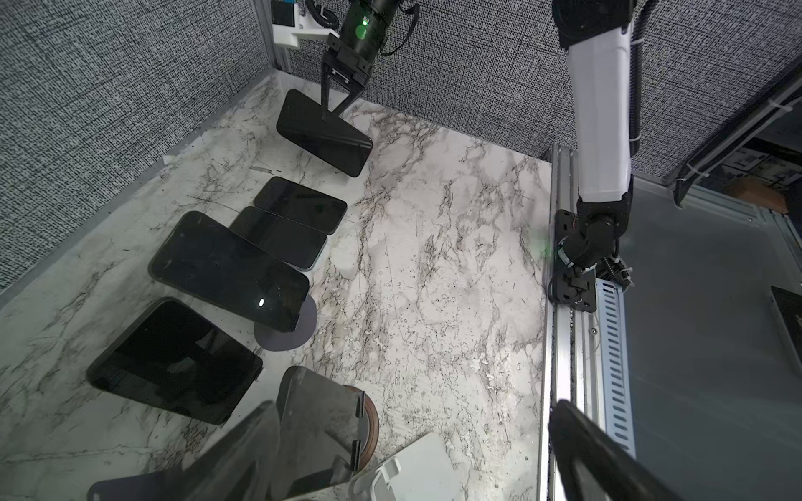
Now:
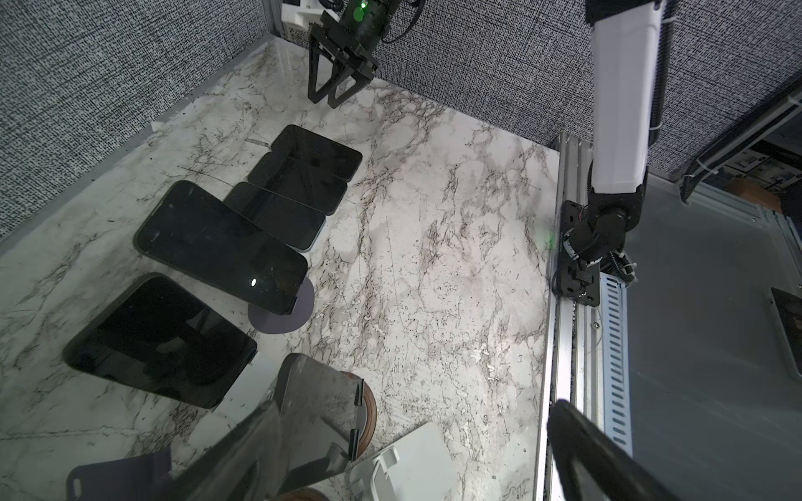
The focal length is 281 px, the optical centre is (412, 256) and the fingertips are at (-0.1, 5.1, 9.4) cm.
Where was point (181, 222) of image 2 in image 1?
[191, 249]
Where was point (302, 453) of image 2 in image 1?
[306, 465]
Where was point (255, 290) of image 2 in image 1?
[260, 310]
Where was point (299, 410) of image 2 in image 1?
[304, 425]
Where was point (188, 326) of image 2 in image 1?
[198, 346]
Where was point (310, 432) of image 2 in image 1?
[315, 445]
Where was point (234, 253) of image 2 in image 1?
[241, 275]
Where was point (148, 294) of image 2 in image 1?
[161, 317]
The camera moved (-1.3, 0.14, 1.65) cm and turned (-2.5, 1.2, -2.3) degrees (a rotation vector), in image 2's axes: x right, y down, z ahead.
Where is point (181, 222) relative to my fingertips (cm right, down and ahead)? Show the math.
In image 1: (191, 249)
Lens distortion: small
Without the rotation = (191, 249) rotated by (2.5, -1.2, 2.3) degrees = (181, 227)
Parallax in y = 227 - 222 = 5 px, too small to triangulate
Estimated depth ≈ 24.8 cm
Right of the camera ≈ -20.5 cm
Down from the camera ≈ -2.8 cm
Offset = (right, down, depth) - fingertips = (-20.5, -2.8, 24.8) - (-0.1, 5.1, 9.4) = (-20.4, -7.9, 15.4) cm
Would closing now pinch that exact spot? no
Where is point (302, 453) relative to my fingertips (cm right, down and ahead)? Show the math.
In image 1: (306, 465)
Lens distortion: small, but non-square pixels can throw off triangulation
Estimated depth ≈ 18.3 cm
Right of the camera ≈ -7.2 cm
Down from the camera ≈ 12.0 cm
Offset = (right, down, depth) - fingertips = (-7.2, 12.0, 18.3) - (-0.1, 5.1, 9.4) = (-7.1, 6.9, 8.9) cm
Would closing now pinch that exact spot? no
